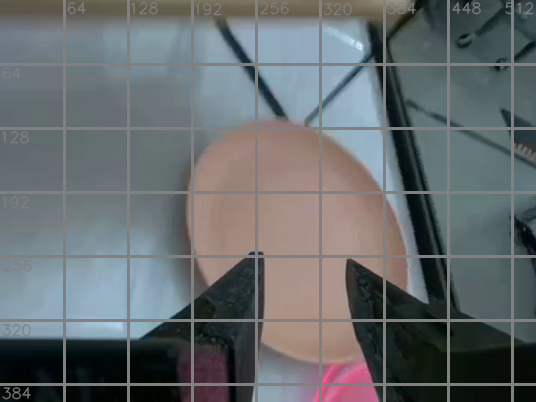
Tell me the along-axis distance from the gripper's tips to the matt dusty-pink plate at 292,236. 16.5 cm.
